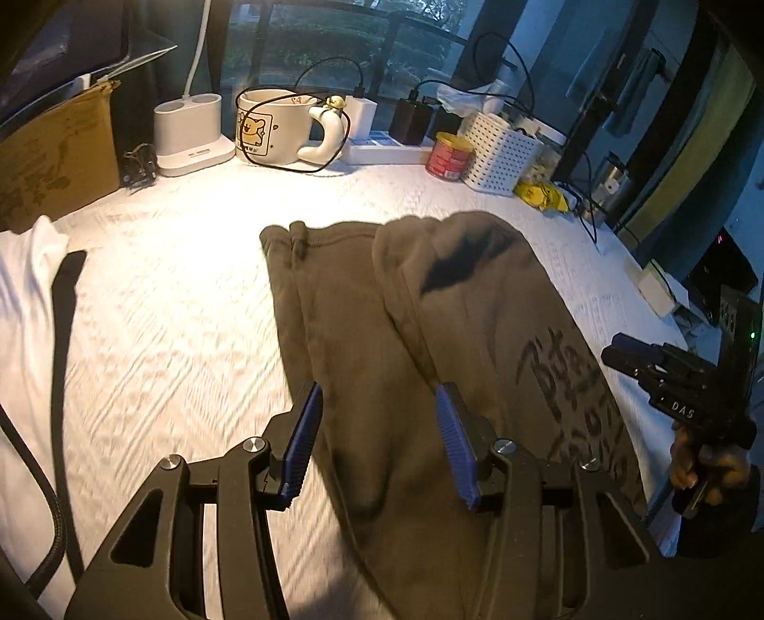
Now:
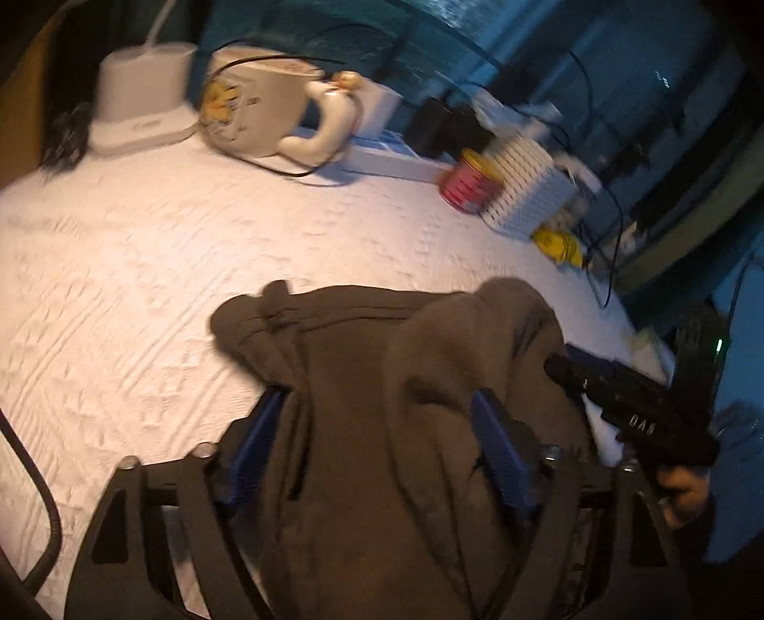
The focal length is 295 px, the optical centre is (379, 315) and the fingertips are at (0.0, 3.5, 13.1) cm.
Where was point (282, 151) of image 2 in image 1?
[301, 157]
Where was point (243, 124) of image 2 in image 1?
[270, 143]
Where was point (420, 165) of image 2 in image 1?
[405, 151]
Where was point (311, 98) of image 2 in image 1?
[313, 118]
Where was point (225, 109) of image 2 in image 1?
[256, 135]
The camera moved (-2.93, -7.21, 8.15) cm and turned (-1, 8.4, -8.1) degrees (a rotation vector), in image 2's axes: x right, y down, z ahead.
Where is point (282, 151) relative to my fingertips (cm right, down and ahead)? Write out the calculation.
Same point in image 1: (301, 157)
Lens distortion: too large to triangulate
Depth by eye ≈ 21.2 cm
Right of the camera ≈ -8.2 cm
Down from the camera ≈ -14.0 cm
Offset = (right, down, depth) − fingertips = (-8.2, -14.0, 21.2) − (0.0, 3.5, 13.1) = (-8.2, -17.5, 8.1) cm
Is that point where the fingertips would close? no
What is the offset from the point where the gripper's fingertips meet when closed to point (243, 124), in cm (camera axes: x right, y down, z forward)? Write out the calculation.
Same point in image 1: (270, 143)
Lens distortion: too large to triangulate
Depth by eye ≈ 17.2 cm
Right of the camera ≈ -10.4 cm
Down from the camera ≈ -14.7 cm
Offset = (right, down, depth) − fingertips = (-10.4, -14.7, 17.2) − (0.0, 3.5, 13.1) = (-10.4, -18.2, 4.1) cm
Is that point where the fingertips would close? no
